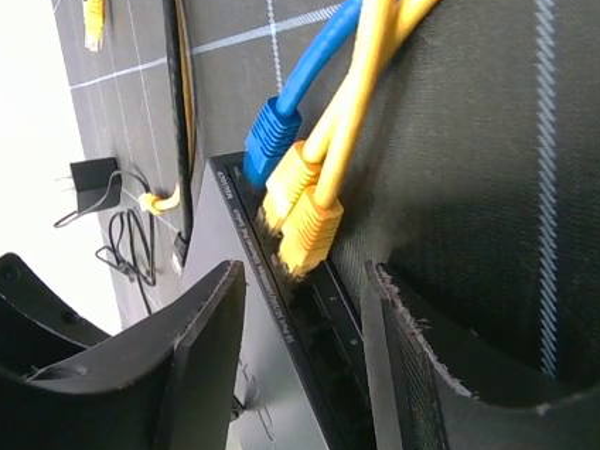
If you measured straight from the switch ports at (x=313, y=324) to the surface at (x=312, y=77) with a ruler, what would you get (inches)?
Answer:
2.8 in
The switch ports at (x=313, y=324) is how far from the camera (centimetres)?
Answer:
16.3 cm
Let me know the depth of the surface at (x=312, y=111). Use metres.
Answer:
0.163 m
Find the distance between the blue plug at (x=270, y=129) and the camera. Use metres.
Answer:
0.158 m
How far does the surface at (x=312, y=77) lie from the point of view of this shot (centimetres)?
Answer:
14.2 cm
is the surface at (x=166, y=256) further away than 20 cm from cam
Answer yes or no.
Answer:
Yes
